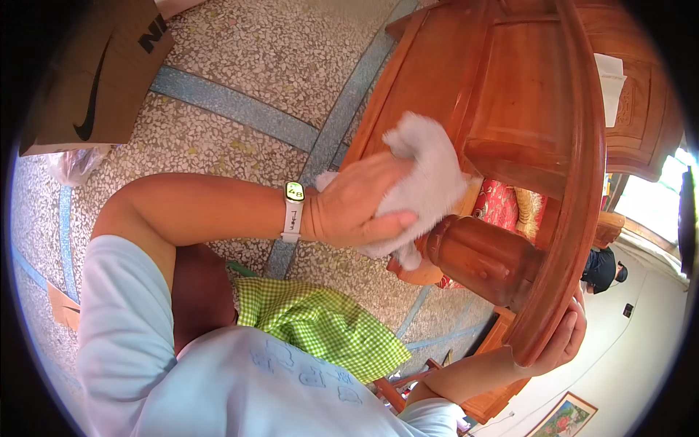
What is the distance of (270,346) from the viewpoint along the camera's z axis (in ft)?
0.715

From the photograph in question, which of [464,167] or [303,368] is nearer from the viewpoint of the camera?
[303,368]

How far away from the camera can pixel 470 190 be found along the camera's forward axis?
0.286 m

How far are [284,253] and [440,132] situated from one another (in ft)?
1.828

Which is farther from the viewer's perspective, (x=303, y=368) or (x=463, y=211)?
(x=463, y=211)

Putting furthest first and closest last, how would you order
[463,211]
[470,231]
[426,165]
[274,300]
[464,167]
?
1. [274,300]
2. [463,211]
3. [464,167]
4. [470,231]
5. [426,165]

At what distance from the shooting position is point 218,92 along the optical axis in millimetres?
399

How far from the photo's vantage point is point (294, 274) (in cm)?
66.5

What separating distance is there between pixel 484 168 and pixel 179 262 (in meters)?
0.379

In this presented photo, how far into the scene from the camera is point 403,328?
1108 mm

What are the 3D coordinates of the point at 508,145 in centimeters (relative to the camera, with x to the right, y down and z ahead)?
(17.8, -8.8, 20.3)

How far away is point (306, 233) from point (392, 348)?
344mm

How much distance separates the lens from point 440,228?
0.252 meters

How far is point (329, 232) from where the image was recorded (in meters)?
0.225

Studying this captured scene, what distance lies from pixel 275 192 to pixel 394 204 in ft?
0.401

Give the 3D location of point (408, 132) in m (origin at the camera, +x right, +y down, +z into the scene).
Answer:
(0.049, -0.079, 0.186)

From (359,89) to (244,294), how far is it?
60.4 centimetres

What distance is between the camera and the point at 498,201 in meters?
0.332

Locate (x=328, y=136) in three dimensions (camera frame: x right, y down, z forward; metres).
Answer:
(-0.071, -0.236, 0.587)

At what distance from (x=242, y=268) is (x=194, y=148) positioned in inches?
14.03

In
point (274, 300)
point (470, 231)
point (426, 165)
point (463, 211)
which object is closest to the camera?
point (426, 165)

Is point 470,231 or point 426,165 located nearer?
point 426,165

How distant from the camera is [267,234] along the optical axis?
0.212 meters
